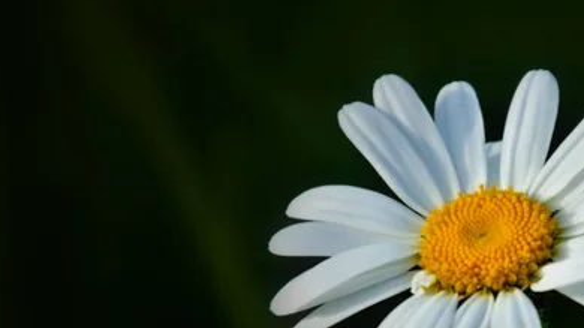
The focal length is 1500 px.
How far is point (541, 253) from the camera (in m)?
0.152
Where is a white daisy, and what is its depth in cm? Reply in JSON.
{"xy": [484, 237], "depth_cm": 15.3}
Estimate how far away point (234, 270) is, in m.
0.204
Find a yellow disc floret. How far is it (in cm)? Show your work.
Position in the image: (487, 241)
Edge pixels: (420, 255), (557, 225)
Span in the image = √((557 − 420)² + (255 − 225)²) = 140 px
Actual span ≈ 1.5 cm
Depth = focal length × actual span / span in the image = 1500 × 1.5 / 140 = 16.1 cm
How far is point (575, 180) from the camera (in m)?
0.159
